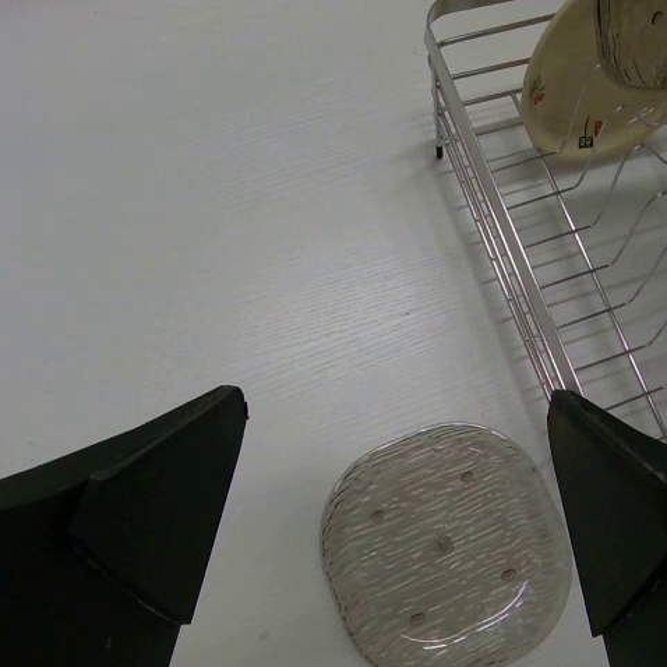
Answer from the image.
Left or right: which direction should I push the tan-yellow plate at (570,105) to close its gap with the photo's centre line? Left
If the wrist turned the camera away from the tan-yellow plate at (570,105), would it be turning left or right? Left
